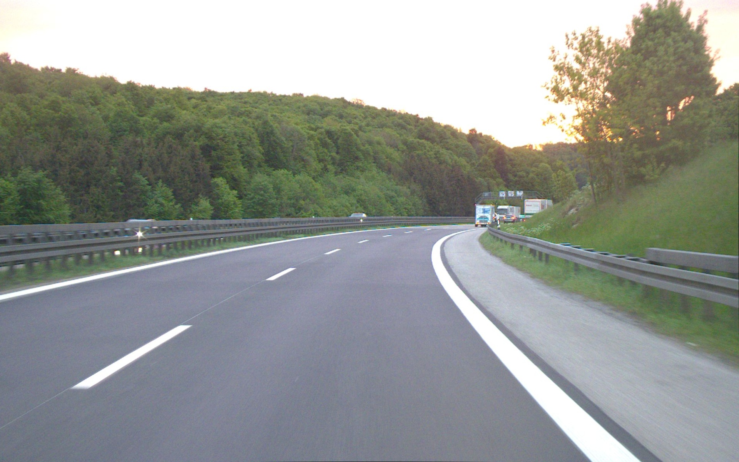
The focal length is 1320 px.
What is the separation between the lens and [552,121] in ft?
187

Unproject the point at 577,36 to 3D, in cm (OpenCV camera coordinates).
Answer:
(905, -809, 5660)

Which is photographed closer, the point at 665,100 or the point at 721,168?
the point at 721,168

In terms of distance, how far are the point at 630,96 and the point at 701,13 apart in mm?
5070

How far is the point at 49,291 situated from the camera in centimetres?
2421

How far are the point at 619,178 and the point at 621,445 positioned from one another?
2090 inches

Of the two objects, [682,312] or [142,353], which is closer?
[142,353]

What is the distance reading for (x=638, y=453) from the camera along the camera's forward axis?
8608mm

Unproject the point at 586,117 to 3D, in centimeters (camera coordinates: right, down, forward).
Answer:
(944, -463, 5665)

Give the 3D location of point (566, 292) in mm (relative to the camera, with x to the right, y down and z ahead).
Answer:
(3920, 1287, 25916)

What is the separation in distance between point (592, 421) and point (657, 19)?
51.4m

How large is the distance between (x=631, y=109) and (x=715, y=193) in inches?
668

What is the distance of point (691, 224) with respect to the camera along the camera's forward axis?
36.9 meters

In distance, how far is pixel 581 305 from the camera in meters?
22.1

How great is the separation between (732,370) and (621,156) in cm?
4445

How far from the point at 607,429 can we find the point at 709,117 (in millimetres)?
50188

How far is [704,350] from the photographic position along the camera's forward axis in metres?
14.6

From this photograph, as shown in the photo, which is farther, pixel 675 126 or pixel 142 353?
pixel 675 126

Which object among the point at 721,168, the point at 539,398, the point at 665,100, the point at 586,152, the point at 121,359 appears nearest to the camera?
the point at 539,398

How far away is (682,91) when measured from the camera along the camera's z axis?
57.5 meters

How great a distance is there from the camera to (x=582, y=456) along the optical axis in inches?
331

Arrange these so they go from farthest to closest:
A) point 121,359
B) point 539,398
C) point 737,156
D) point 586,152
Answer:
point 586,152 → point 737,156 → point 121,359 → point 539,398

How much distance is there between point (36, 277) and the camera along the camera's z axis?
2796cm
